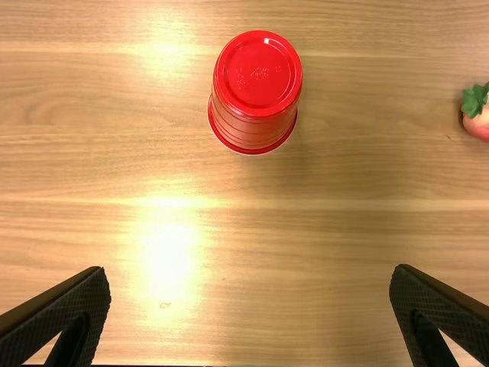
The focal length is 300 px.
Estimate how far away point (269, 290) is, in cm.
32.5
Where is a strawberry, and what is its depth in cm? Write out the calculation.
Position in the image: (474, 108)
Endpoints: (475, 84), (475, 135)
Apparent size = 135 - 84 = 51 px
True size ≈ 5.3 cm
Depth = focal length * true size / apparent size = 300 * 5.3 / 51 = 31.2 cm
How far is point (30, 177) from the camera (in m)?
0.315
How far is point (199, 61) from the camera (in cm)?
31.9
